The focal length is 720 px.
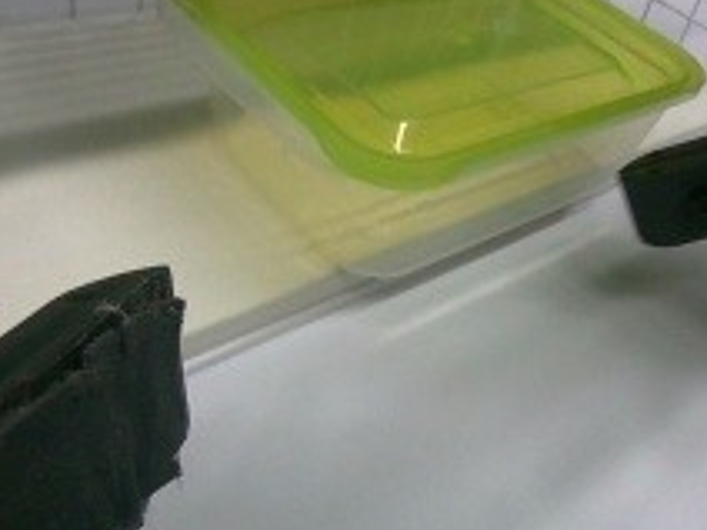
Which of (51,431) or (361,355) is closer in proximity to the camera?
(51,431)

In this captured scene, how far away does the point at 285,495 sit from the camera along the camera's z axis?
17.2 centimetres

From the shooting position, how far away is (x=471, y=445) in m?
0.189

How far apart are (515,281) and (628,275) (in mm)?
45

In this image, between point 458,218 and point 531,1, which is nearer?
point 458,218

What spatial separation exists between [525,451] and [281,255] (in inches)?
3.42

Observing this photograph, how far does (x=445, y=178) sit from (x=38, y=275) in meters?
0.104

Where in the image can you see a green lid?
(428, 58)

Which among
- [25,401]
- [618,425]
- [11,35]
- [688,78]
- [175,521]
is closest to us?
[25,401]

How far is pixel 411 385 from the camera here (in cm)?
20.1

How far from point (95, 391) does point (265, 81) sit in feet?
0.398

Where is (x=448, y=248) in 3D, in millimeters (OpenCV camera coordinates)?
(32, -6, 238)

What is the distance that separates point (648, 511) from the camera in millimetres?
179

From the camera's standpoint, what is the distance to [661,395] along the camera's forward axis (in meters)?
0.209

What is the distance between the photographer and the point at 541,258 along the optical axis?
24.9 cm

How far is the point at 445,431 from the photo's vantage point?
0.625 feet

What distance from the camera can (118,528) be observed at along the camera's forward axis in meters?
0.078

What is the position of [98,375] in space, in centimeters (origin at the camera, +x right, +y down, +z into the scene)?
(-2.4, 1.1, 7.5)
